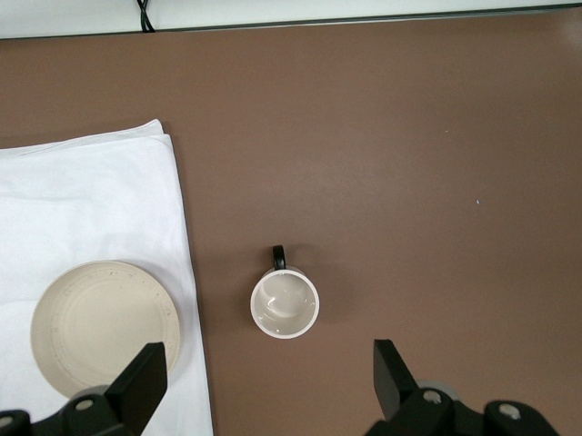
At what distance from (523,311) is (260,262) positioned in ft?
1.449

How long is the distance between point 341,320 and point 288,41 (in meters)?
0.461

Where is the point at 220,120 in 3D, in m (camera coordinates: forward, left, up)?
(0.564, 0.117, 0.159)

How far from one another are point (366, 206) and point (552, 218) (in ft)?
1.023

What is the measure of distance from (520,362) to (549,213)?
0.832 feet

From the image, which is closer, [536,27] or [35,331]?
[35,331]

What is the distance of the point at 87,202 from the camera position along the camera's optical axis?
553 millimetres

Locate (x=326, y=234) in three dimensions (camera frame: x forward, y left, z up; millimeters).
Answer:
(569, -53, -25)

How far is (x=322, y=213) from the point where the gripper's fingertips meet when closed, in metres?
0.415

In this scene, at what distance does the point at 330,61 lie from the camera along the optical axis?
56.9cm

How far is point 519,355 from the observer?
577 millimetres

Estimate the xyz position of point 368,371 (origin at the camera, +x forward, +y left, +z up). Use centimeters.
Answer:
(57.1, -12.3, -24.9)

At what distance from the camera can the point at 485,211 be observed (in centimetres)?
57.6

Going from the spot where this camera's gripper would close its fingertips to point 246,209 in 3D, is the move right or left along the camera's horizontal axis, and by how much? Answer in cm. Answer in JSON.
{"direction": "left", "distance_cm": 6.3}

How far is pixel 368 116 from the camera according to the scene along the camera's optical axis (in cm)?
57.1

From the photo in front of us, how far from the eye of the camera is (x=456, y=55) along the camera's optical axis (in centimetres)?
57.4

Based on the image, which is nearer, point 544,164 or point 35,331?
point 35,331

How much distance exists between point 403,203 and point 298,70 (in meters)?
0.274

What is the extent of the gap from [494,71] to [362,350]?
0.508m

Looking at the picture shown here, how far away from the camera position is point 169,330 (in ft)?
1.805

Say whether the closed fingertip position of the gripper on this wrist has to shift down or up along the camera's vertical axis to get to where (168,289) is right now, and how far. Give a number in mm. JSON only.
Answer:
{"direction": "down", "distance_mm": 51}

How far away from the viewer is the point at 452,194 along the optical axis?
22.61 inches

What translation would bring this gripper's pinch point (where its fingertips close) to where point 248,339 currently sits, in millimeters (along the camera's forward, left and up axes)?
(403, 61, -134)

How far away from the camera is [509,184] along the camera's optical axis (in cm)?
57.7
